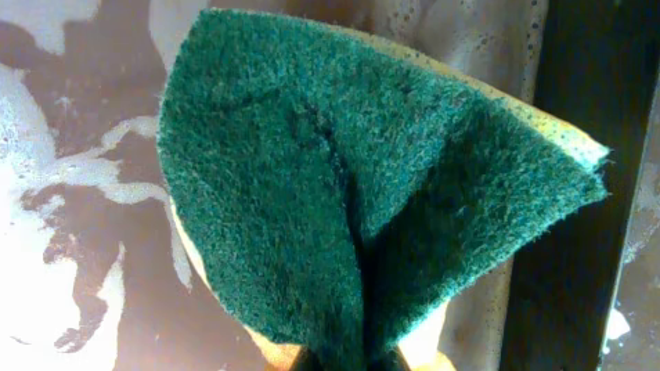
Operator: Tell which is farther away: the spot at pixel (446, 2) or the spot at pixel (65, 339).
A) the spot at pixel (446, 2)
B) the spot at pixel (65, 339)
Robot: B)
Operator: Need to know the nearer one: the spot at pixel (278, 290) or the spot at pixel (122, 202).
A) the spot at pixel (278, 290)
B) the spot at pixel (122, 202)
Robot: A)
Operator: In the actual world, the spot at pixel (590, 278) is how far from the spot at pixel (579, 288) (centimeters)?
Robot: 0.4 cm
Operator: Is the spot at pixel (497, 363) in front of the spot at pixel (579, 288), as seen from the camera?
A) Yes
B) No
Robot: B)
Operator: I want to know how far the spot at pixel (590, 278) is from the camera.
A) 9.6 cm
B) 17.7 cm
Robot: A)
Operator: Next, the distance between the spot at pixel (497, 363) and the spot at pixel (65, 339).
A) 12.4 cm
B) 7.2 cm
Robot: A)
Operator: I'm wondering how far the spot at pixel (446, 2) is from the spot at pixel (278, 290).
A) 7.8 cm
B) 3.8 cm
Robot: A)
